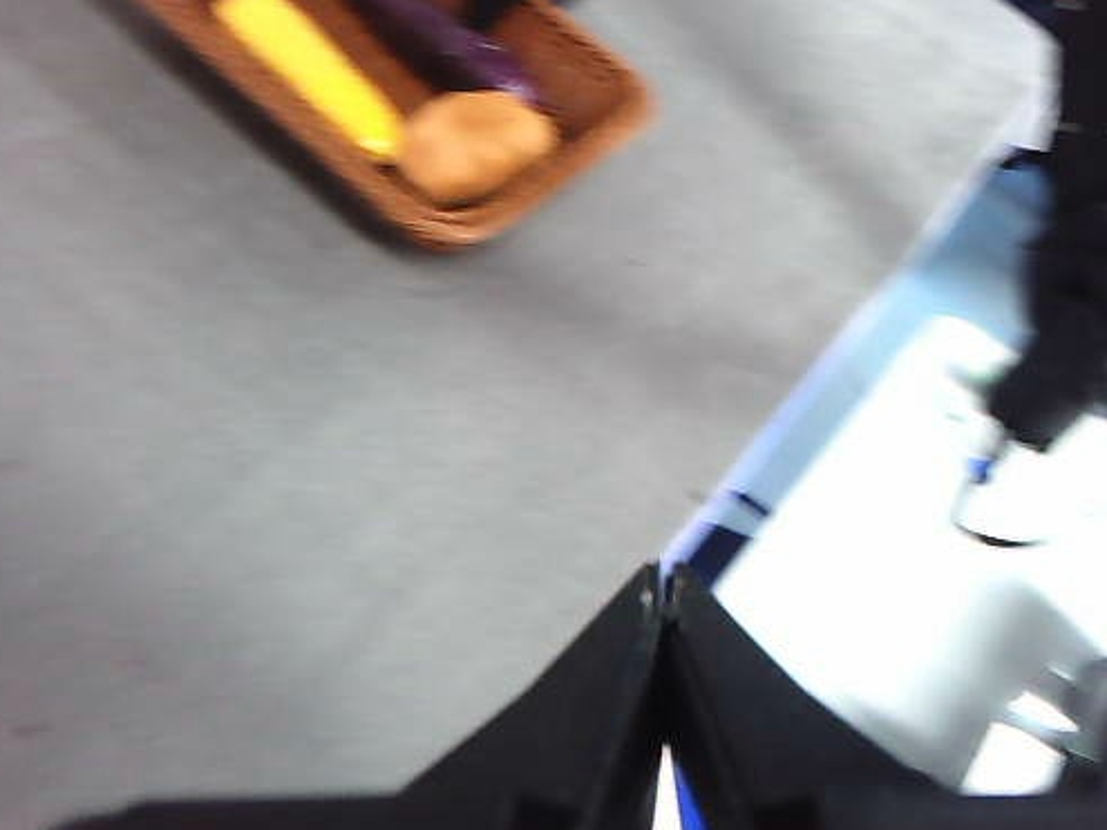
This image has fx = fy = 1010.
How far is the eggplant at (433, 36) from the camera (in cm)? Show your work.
Physical span: about 4.0 cm
Opposite edges: (412, 68), (448, 14)
Span in pixels = sqrt((448 - 412)^2 + (68 - 14)^2) = 65 px
Depth = focal length * physical span / span in pixels = 1010 * 4.0 / 65 = 62.2 cm
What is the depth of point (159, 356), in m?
0.499
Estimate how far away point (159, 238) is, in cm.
53.4
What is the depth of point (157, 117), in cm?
57.2
